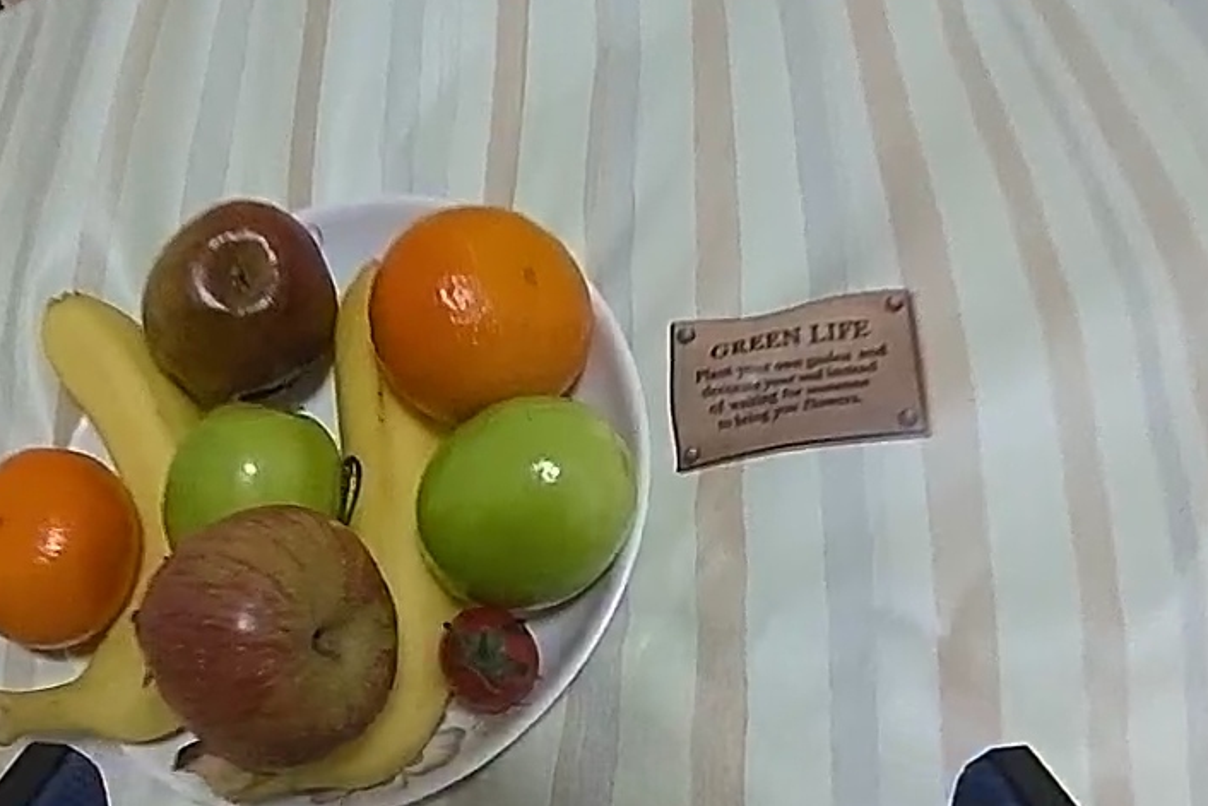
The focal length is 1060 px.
If the robot picked up the orange located at (479, 302), would it need to carry it left or right to reach the red apple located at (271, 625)? left
To end up at the red apple, should the small red fruit located at (490, 656) be nudged left or right? left
Measured from the camera, is the red apple farther or closer than the white plate located at (356, 231)? closer
Camera directions only: what left/right, up/down and forward/back move takes the small red fruit located at (490, 656) to the white plate located at (356, 231)? 4.9cm to the left; 12.9cm up; 8.7cm forward
Does the red apple have a width larger than 5cm? yes
Tell me whether the red apple needs to go down or up in the image to reach the orange located at (479, 302). up
